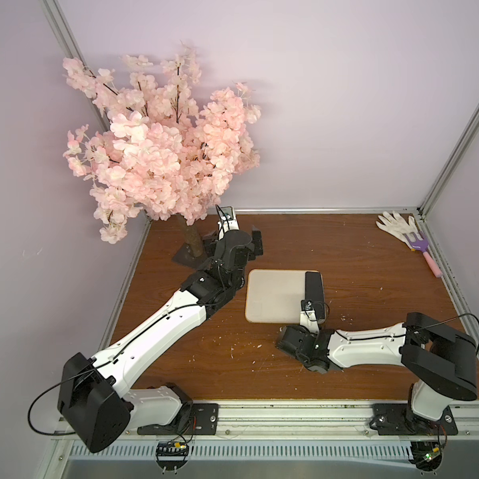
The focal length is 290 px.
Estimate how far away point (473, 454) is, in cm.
70.6
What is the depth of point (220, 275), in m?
0.563
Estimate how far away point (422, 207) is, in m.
1.246
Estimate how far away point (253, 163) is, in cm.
87.4
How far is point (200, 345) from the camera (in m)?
0.879
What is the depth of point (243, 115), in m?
0.716
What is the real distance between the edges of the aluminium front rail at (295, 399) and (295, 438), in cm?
8.6
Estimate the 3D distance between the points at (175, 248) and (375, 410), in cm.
84.6
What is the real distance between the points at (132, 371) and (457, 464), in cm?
78.7
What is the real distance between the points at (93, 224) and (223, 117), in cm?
42.1
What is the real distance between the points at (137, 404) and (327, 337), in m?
0.388
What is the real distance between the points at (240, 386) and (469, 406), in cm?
62.0
